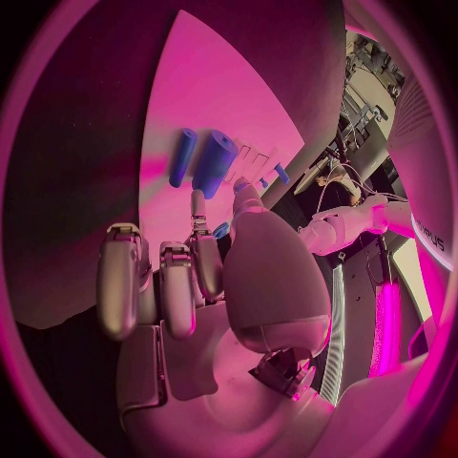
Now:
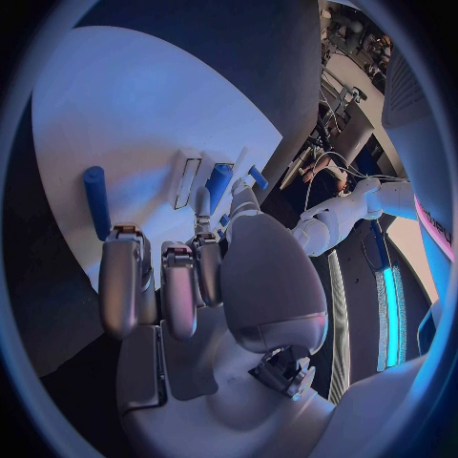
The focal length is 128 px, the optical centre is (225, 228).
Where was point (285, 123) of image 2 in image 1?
[308, 132]
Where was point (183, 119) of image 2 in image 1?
[244, 116]
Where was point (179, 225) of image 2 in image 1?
[216, 199]
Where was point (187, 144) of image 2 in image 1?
[241, 134]
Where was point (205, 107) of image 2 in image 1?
[258, 111]
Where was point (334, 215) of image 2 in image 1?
[342, 221]
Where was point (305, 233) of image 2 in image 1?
[314, 231]
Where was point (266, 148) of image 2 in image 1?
[290, 150]
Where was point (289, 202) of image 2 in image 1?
[301, 208]
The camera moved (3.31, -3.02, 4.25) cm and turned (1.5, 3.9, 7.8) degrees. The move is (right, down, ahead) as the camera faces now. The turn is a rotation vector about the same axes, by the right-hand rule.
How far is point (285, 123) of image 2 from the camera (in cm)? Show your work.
Match in image 1: (308, 132)
Lens distortion: too large to triangulate
Depth ≈ 23.4 cm
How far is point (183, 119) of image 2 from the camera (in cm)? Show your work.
Match in image 1: (244, 116)
Lens distortion: too large to triangulate
Depth ≈ 8.7 cm
